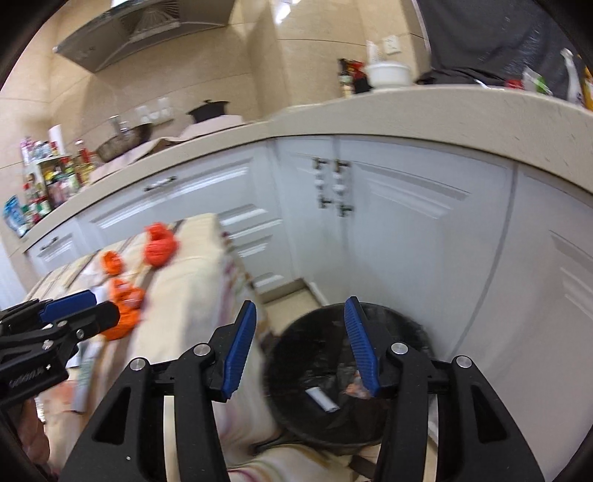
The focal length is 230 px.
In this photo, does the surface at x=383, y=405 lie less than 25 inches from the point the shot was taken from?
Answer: yes
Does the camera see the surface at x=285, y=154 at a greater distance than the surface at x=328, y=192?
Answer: yes
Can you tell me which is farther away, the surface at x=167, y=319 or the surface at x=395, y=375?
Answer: the surface at x=167, y=319
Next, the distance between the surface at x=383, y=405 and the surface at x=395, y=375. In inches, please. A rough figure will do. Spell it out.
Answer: thirteen inches
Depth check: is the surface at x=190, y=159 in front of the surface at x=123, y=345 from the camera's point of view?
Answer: no
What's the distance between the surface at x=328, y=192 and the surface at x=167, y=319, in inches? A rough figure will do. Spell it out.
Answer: sixteen inches
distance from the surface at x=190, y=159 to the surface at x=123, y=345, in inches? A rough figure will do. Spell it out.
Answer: twenty-five inches
